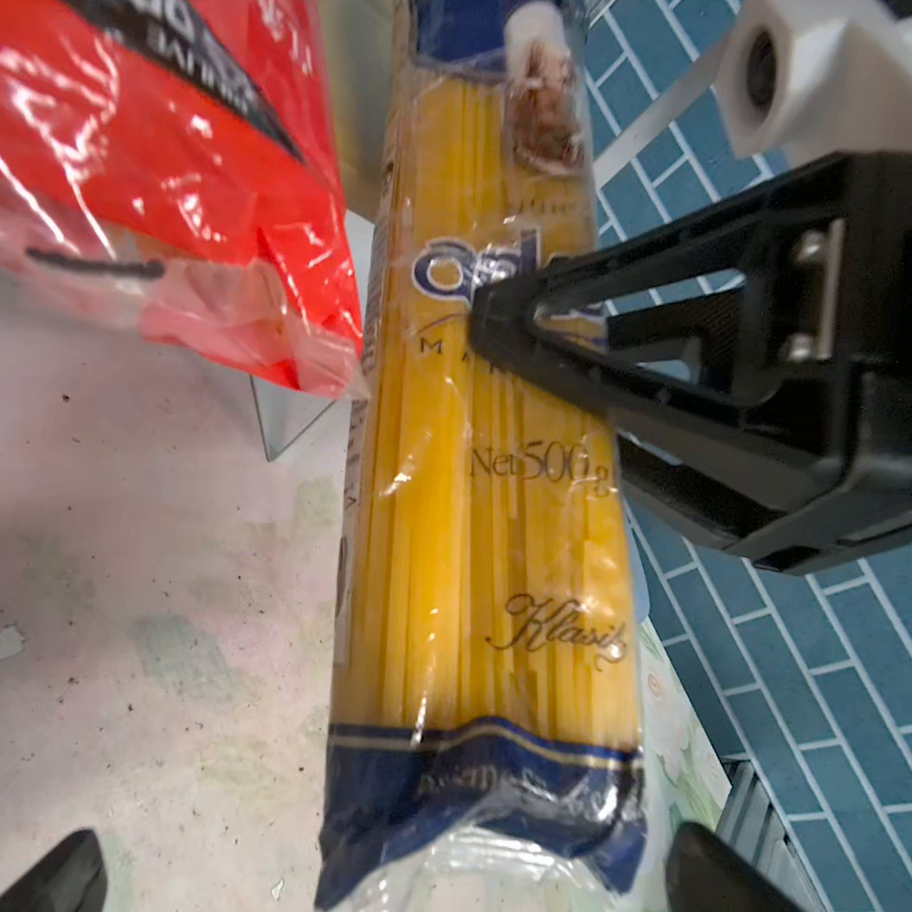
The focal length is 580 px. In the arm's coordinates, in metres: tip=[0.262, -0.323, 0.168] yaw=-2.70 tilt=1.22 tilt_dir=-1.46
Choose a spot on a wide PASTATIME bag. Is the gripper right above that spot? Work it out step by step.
Wide PASTATIME bag: pixel (482, 706)
Where the gripper would land: (65, 893)
Offset right in the image ~ 0.020 m
Offset up in the image ~ 0.021 m
Image right, in the arm's axes = (cos(yaw), sin(yaw)) = (cos(-2.70), sin(-2.70)) = (-0.904, -0.427)
Image up, in the arm's axes = (-sin(yaw), cos(yaw)) = (0.427, -0.904)
Move = offset right * image right + offset up * image up = 0.020 * (-0.904, -0.427) + 0.021 * (0.427, -0.904) = (-0.009, -0.028) m
Goal = tip + move = (0.262, -0.323) + (-0.009, -0.028) = (0.253, -0.351) m
Length of the move = sqrt((-0.009)**2 + (-0.028)**2) = 0.029 m
Lined up (within 0.02 m)? 0.029 >= 0.02, so no
